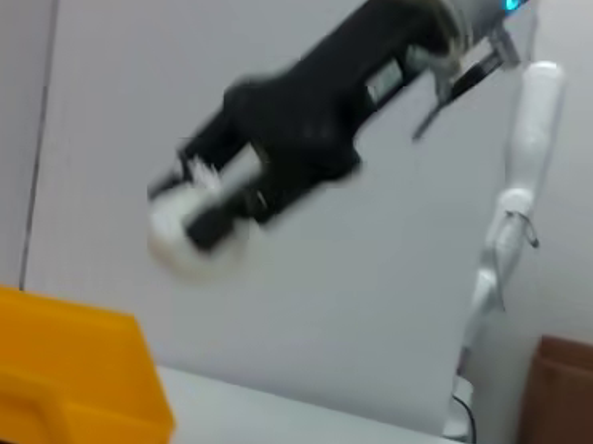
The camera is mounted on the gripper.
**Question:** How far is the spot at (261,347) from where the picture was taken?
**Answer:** 34.1 inches

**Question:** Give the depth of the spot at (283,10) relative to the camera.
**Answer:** 32.5 inches

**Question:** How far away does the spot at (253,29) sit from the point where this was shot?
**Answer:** 32.8 inches

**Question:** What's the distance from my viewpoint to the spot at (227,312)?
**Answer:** 34.2 inches

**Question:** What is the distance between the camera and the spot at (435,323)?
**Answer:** 33.0 inches

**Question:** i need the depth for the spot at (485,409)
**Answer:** 111.3 inches

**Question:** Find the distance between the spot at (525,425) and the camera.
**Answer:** 103.8 inches

